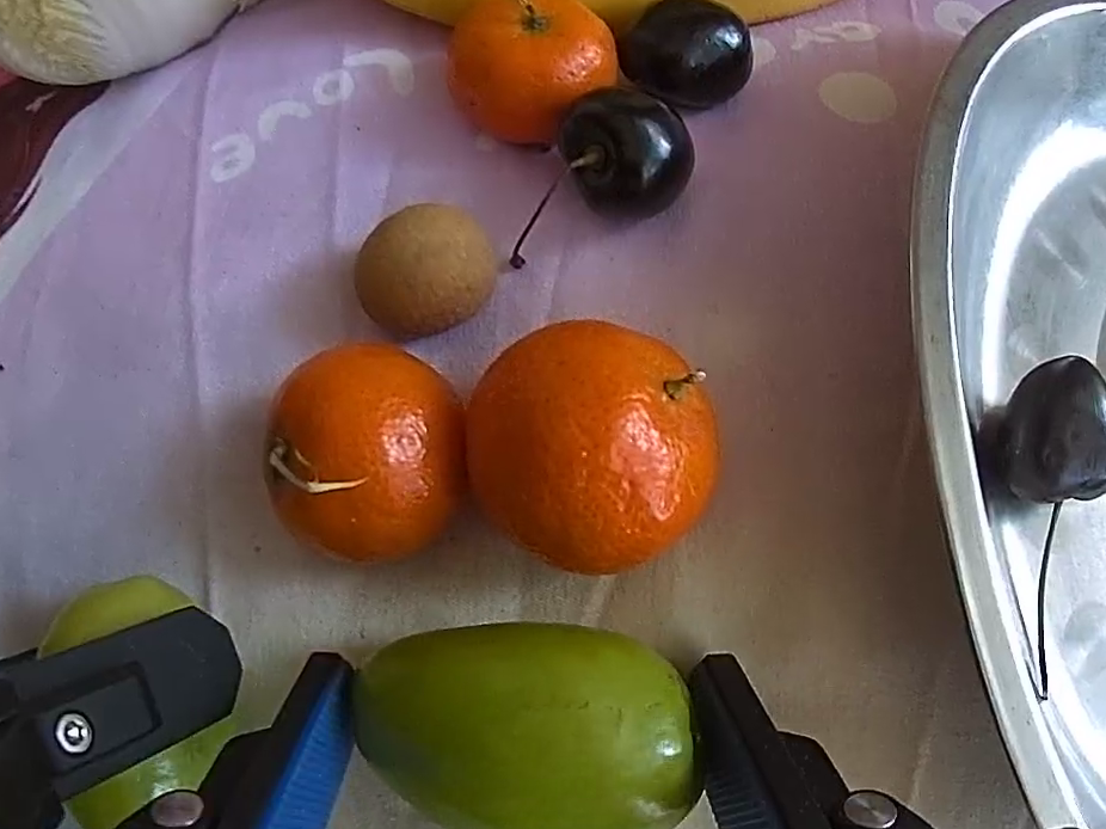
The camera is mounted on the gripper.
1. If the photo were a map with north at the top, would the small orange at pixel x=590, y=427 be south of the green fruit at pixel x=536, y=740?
No.
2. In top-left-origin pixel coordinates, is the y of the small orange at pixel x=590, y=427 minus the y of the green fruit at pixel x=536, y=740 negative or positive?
Negative.
